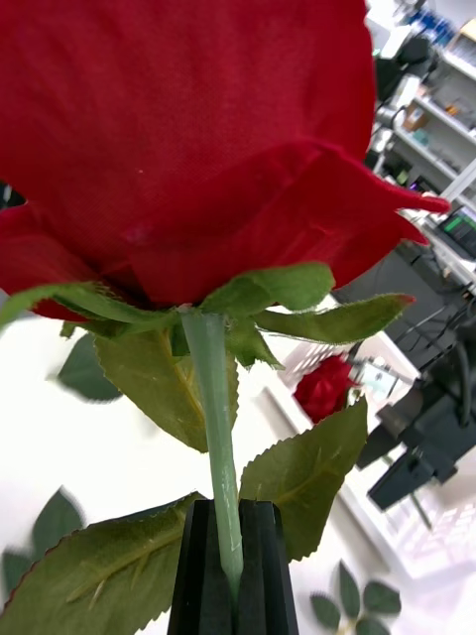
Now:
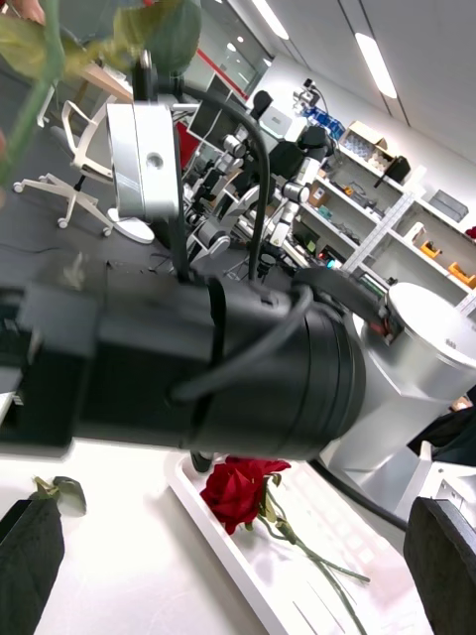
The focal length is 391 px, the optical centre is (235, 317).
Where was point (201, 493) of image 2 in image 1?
[293, 394]
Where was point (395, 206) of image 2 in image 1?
out of view
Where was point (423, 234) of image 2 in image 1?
out of view
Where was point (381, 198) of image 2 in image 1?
out of view
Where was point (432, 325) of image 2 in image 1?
out of view
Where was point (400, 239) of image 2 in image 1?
out of view
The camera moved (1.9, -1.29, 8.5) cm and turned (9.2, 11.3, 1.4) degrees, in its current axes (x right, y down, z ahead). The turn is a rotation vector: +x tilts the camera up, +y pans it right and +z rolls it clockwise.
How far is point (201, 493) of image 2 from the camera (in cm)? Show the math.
Same point in image 1: (293, 394)
Lens distortion: small
Corrected for the turn = (293, 394) rotated by (-9.2, -11.3, -1.4) degrees = (219, 460)
Shift in y = 460 − 493 = -33 px
Pixels from centre = 460 − 317 = 143 px
Depth = (focal length × move down − pixels from centre × move ahead) ÷ shift = (391 × (-1.29) − 143 × 8.5) ÷ (-33) = (-504.39 − 1215.5) ÷ (-33) = -1719.89 ÷ (-33) = 52.1 cm
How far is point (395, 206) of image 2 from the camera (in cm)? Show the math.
Same point in image 1: out of view, so can't triangulate
Depth by eye ≈ 527.4 cm
